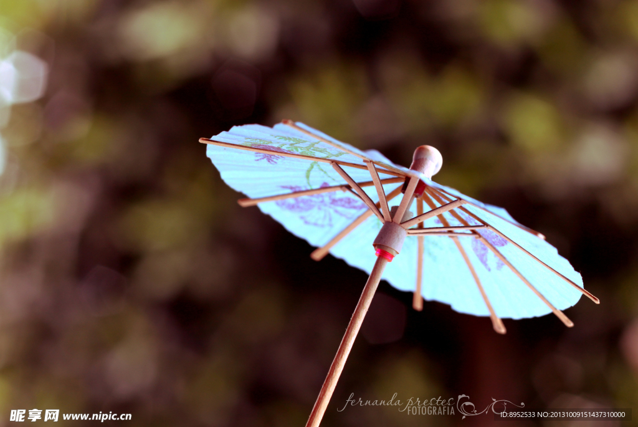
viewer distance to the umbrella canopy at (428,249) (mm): 169
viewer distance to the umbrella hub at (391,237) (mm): 130
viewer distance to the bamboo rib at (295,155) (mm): 133
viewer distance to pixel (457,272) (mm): 169
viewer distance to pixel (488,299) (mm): 161
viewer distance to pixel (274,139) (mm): 136
